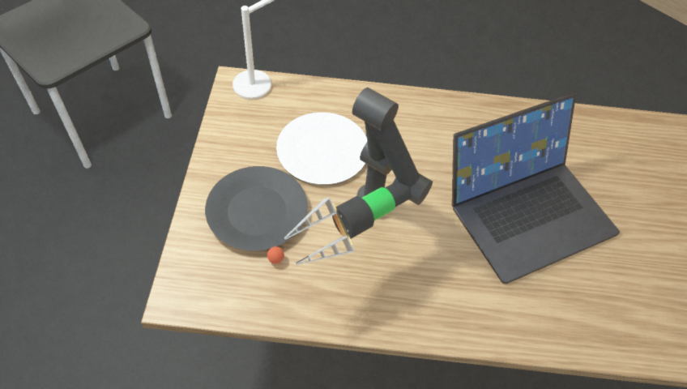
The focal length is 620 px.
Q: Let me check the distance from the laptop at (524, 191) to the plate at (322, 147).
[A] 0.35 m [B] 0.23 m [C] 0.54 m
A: C
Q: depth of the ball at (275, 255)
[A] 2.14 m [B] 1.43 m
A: B
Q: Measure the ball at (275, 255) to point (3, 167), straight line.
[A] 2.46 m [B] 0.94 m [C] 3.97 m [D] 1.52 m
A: D
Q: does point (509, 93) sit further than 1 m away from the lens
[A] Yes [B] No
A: A
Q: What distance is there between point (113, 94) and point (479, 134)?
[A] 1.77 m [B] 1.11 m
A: A
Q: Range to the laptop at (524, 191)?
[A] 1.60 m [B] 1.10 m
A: A
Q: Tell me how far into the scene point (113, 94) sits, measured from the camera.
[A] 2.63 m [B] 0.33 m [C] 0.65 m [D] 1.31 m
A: A
